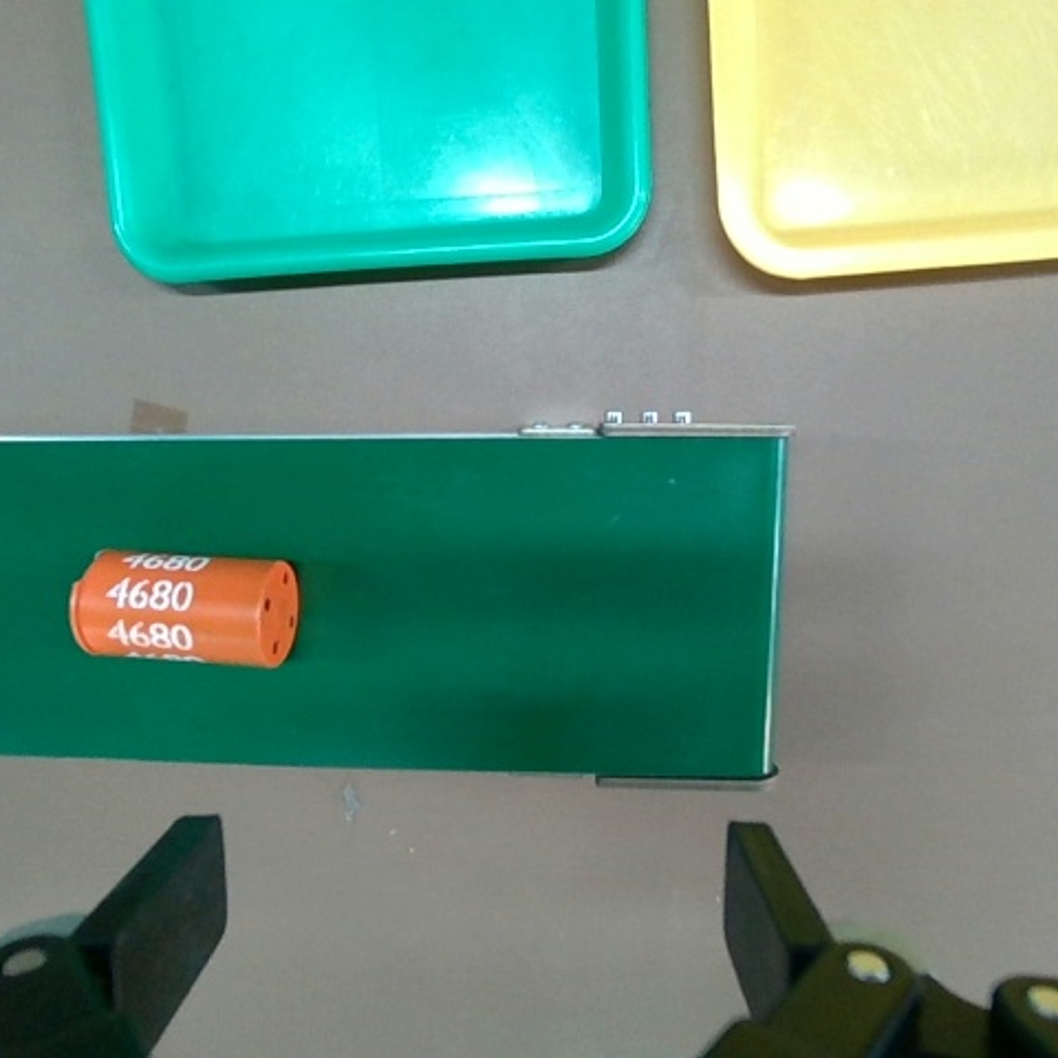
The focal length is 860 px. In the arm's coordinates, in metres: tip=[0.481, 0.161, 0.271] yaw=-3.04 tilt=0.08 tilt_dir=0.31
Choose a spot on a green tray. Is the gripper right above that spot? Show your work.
Green tray: pixel (525, 605)
Where the gripper would land: (547, 607)
Gap right in the image ~ -0.009 m
Gap up in the image ~ 0.002 m
Image right, in the arm's axes = (cos(yaw), sin(yaw)) = (cos(-3.04), sin(-3.04)) = (-0.995, -0.101)
Image up, in the arm's axes = (-sin(yaw), cos(yaw)) = (0.101, -0.995)
Move = gap right * image right + gap up * image up = -0.009 * (-0.995, -0.101) + 0.002 * (0.101, -0.995) = (0.009, -0.001) m
Target = tip + move = (0.481, 0.161) + (0.009, -0.001) = (0.490, 0.160) m
Distance to move = sqrt(0.009**2 + (-0.001)**2) = 0.009 m
Lined up (within 0.02 m)? 0.009 < 0.02, so yes
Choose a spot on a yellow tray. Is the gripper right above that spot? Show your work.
Yellow tray: pixel (898, 133)
Where the gripper would land: (547, 607)
Gap right in the image ~ 0.160 m
Gap up in the image ~ 0.211 m
Image right, in the arm's axes = (cos(yaw), sin(yaw)) = (cos(-3.04), sin(-3.04)) = (-0.995, -0.101)
Image up, in the arm's axes = (-sin(yaw), cos(yaw)) = (0.101, -0.995)
Move = gap right * image right + gap up * image up = 0.160 * (-0.995, -0.101) + 0.211 * (0.101, -0.995) = (-0.138, -0.226) m
Target = tip + move = (0.481, 0.161) + (-0.138, -0.226) = (0.343, -0.065) m
Distance to move = sqrt((-0.138)**2 + (-0.226)**2) = 0.265 m
Lined up (within 0.02 m)? 0.265 >= 0.02, so no
